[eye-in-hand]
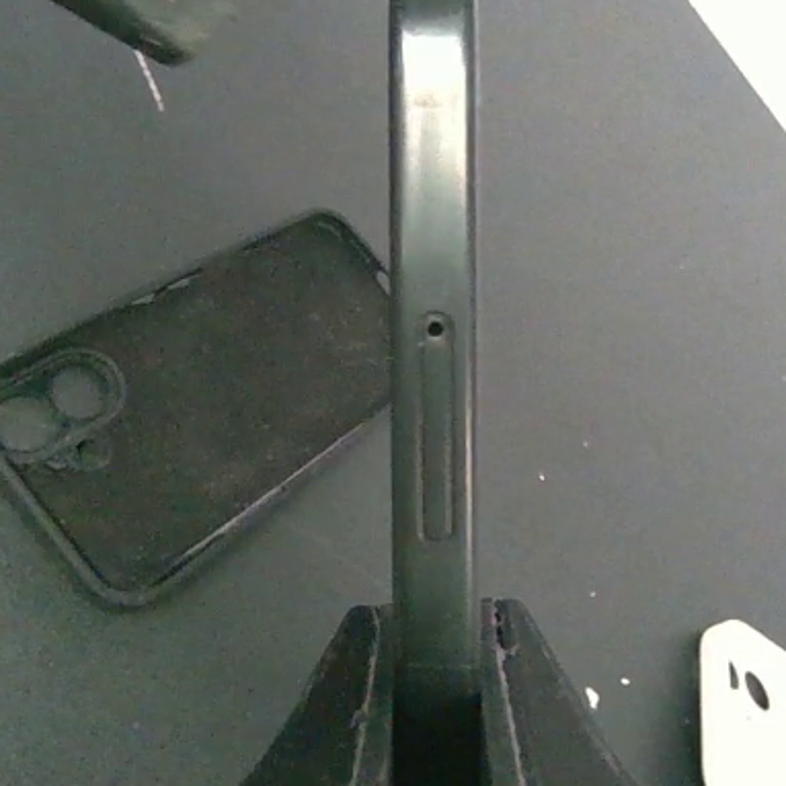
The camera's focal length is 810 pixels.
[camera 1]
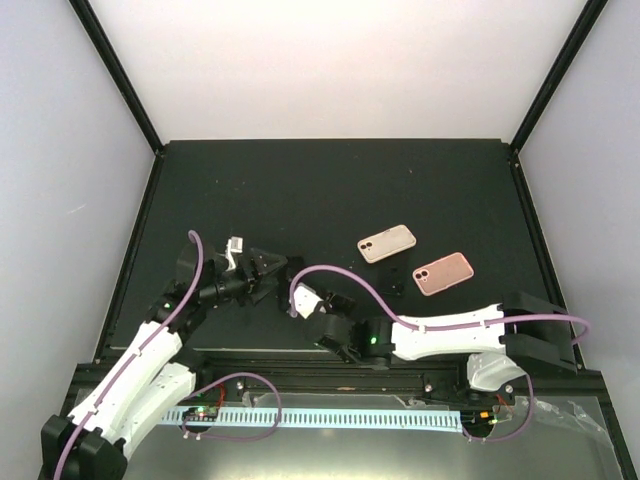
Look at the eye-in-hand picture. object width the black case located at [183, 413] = 8 cm.
